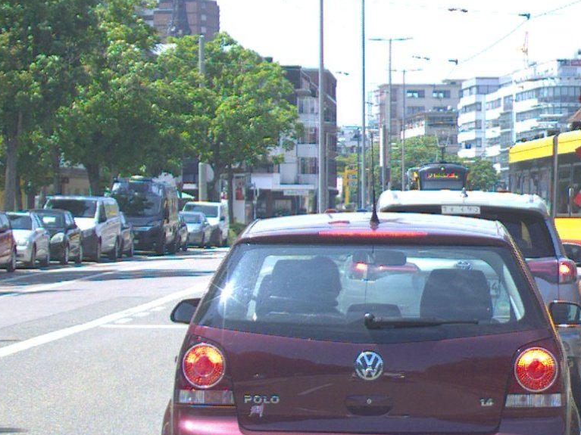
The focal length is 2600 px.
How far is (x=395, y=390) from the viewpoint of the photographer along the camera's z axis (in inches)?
376

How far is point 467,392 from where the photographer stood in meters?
9.56

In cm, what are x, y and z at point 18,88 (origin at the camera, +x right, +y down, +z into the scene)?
(-708, -334, 6842)

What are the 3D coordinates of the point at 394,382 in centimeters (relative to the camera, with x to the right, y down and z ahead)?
(38, 60, 956)

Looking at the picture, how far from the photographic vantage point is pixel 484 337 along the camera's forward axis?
9603 mm

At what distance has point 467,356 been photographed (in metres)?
9.57

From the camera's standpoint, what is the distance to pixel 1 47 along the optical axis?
227ft

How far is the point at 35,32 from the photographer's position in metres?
69.6

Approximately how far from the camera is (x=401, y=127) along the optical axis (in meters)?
73.6

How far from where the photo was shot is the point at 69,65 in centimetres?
7648

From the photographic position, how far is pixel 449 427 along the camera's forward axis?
9.57 meters
